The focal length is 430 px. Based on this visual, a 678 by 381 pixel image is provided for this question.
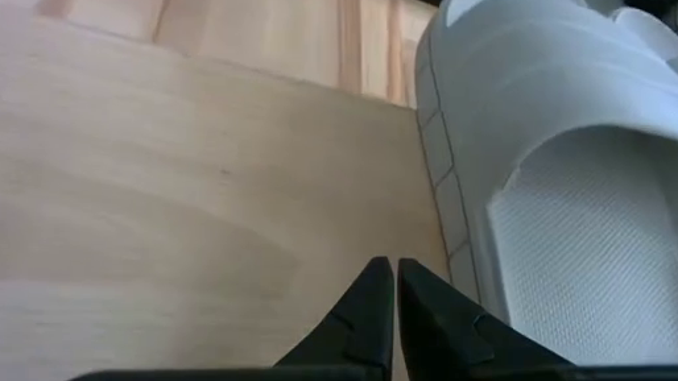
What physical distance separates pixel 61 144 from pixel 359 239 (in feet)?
0.287

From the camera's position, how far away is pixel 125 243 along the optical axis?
0.373 feet

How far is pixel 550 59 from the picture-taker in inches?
5.04

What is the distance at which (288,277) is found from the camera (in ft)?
0.408

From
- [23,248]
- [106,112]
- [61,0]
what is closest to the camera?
[23,248]

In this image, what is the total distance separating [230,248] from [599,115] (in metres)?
0.107

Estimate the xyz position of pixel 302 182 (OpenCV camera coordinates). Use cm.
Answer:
(-1.1, -0.2, 14.0)

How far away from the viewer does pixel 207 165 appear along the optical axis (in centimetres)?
13.1

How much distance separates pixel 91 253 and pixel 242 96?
6.6 centimetres

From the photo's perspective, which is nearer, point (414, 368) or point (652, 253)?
point (414, 368)

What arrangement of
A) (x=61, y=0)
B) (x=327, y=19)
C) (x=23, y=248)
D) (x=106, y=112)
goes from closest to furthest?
1. (x=23, y=248)
2. (x=106, y=112)
3. (x=61, y=0)
4. (x=327, y=19)

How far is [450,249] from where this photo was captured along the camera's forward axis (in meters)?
0.142

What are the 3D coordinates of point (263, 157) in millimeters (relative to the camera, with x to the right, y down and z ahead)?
(-24, -10, 139)

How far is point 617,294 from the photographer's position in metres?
0.132

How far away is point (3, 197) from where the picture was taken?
4.28 inches

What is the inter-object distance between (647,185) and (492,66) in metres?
0.074

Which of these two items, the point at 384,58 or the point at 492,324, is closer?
the point at 492,324

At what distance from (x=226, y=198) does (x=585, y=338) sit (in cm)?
11.4

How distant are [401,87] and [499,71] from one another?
0.891 ft

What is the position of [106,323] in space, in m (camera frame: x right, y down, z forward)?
(-0.055, 0.032, 0.104)

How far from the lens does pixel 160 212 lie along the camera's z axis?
0.120 meters

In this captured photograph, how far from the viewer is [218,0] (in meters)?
0.368

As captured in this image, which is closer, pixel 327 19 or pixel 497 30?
pixel 497 30
